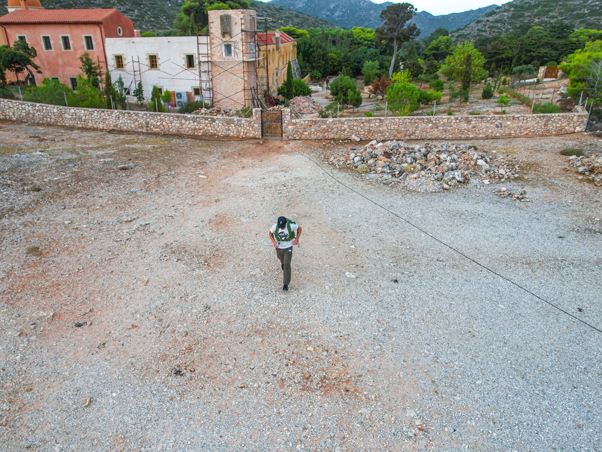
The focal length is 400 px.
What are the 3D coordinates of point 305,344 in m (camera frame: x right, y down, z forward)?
(0.08, 1.97, 6.68)

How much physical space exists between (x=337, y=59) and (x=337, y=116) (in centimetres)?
3241

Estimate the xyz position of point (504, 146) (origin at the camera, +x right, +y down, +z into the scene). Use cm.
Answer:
(892, -350, 1784)

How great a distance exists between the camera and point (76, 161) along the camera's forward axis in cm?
1530

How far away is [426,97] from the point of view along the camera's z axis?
26.6 m

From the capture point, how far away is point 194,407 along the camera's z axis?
548 cm

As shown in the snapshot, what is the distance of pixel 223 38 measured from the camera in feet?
90.7

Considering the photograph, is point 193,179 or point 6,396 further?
point 193,179

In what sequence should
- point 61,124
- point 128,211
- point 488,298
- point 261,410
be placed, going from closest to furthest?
point 261,410 < point 488,298 < point 128,211 < point 61,124

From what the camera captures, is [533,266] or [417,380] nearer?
[417,380]

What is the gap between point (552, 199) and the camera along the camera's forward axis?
12.9m

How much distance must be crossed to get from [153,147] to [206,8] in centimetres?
3083

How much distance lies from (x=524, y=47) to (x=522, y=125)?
3686 cm

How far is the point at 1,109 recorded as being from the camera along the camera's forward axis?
20929mm

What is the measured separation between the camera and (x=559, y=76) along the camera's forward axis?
36.3 metres

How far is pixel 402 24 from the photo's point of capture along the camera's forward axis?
48.3 m

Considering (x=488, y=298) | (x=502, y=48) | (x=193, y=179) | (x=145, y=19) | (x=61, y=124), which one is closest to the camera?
(x=488, y=298)

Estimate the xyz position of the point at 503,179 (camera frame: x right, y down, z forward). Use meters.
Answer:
(7.14, -1.63, 14.37)

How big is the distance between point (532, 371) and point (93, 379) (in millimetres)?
6596

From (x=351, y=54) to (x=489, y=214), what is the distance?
47.0m

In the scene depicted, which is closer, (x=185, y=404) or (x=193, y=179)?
(x=185, y=404)

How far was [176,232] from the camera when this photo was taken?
10419mm

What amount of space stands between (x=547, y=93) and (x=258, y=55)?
69.8 ft
